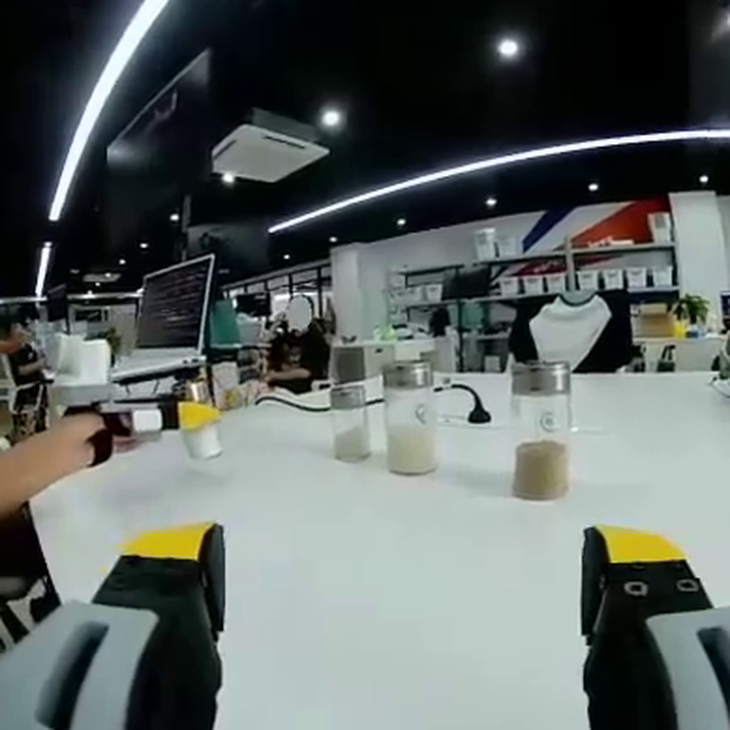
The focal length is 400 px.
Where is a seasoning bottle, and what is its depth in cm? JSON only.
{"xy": [543, 417], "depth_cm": 32.1}
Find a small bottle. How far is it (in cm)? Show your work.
Pixel: (410, 395)
Endpoints: (408, 362), (413, 473)
Span in pixels = sqrt((413 - 408)**2 + (473 - 362)**2) = 111 px
Physical span ~ 12.0 cm
Distance from the camera = focal length * physical span / span in pixels = 400 * 12.0 / 111 = 43.2 cm
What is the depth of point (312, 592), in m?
0.214
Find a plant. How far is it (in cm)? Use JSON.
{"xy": [693, 306], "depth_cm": 239.7}
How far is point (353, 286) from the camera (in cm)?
568.5
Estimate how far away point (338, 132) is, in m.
3.417
